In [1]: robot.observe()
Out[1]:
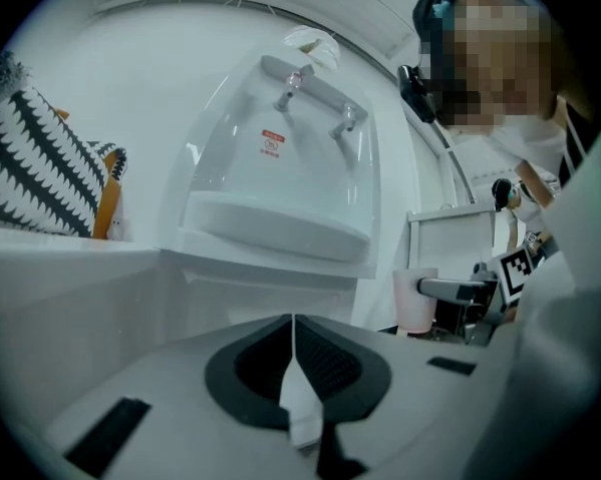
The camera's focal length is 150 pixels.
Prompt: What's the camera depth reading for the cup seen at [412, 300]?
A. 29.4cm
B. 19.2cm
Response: B. 19.2cm

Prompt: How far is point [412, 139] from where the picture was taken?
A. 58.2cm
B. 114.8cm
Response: B. 114.8cm

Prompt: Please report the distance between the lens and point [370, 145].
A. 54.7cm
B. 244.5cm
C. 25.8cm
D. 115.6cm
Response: C. 25.8cm

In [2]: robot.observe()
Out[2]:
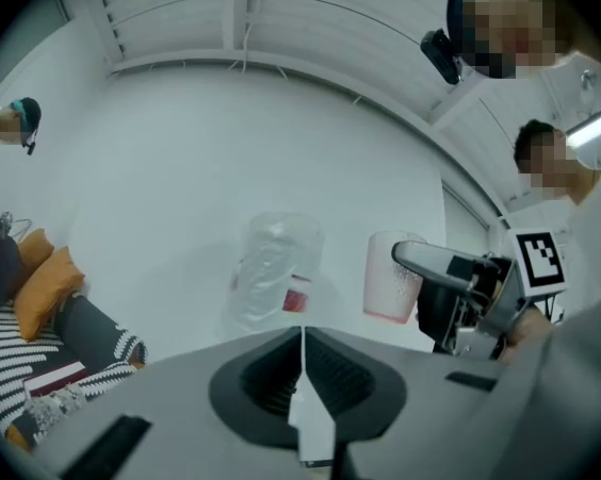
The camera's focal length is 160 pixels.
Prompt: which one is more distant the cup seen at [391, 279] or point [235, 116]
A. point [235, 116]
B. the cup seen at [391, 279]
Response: A. point [235, 116]

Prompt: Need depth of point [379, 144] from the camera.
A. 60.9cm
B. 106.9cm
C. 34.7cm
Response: B. 106.9cm

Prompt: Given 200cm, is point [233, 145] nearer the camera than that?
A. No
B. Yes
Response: B. Yes

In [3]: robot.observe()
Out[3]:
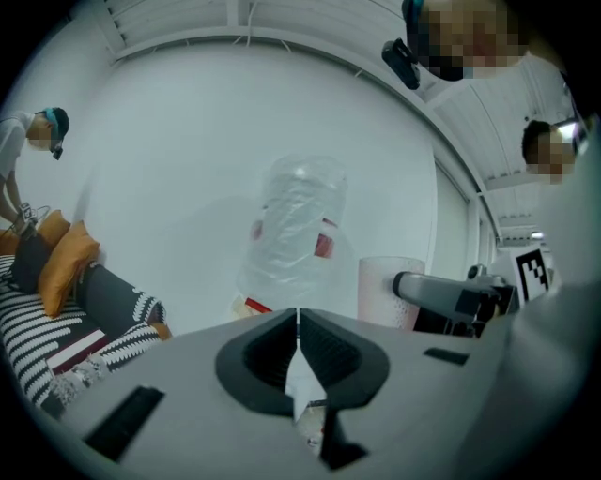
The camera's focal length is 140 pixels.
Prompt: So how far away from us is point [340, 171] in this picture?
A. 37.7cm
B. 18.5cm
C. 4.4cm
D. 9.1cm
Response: A. 37.7cm

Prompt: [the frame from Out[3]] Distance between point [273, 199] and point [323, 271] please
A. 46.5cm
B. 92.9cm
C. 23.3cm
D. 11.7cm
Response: C. 23.3cm

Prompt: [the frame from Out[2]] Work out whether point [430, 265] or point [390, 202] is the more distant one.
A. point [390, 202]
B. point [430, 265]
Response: A. point [390, 202]

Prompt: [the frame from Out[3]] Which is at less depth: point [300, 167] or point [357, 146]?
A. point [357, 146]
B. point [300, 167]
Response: B. point [300, 167]

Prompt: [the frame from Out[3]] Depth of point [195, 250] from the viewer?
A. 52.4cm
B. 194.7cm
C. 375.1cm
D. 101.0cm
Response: A. 52.4cm

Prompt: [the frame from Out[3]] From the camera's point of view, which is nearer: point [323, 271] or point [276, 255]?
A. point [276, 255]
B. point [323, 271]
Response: A. point [276, 255]

